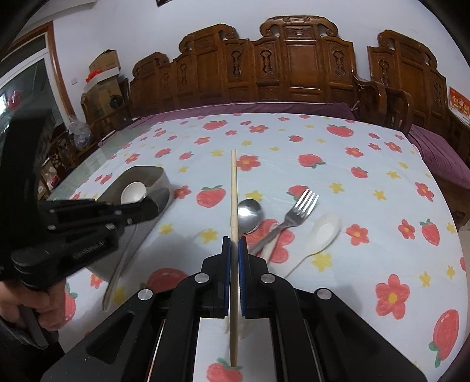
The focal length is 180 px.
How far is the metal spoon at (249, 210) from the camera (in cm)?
24.4
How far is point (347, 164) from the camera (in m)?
0.299
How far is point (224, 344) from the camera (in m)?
0.135
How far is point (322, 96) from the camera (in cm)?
91.4
